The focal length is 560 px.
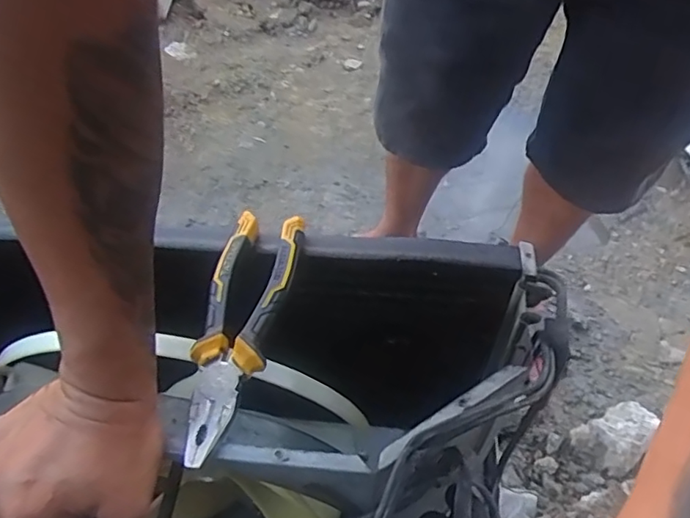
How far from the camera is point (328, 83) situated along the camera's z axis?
136.6 cm

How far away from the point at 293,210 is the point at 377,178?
0.20m

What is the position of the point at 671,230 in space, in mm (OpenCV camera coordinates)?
(667, -58, 1146)

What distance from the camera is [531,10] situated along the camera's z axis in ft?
1.74

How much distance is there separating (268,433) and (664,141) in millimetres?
500

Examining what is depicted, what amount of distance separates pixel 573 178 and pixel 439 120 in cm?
18.8

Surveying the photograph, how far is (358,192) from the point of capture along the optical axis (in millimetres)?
1198

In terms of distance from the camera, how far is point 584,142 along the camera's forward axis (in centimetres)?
64.3

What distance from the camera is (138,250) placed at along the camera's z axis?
28.7 cm

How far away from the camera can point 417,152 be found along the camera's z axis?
700 millimetres

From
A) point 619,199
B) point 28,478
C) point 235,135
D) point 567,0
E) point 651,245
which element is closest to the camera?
point 28,478

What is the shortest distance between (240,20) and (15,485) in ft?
4.59

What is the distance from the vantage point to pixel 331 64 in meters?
1.41

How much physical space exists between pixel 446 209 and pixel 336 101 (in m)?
0.41

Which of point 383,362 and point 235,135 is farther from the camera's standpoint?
point 235,135

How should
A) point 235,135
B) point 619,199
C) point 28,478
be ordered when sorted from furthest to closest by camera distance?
point 235,135 → point 619,199 → point 28,478

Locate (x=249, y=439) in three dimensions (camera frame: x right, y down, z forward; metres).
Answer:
(-0.067, 0.126, 0.392)

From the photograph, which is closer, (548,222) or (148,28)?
(148,28)

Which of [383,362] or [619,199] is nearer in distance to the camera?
[383,362]

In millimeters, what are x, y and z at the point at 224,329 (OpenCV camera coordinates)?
(-81, 48, 377)

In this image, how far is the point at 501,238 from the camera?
1.16 meters

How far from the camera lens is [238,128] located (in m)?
1.27

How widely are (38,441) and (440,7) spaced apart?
508mm
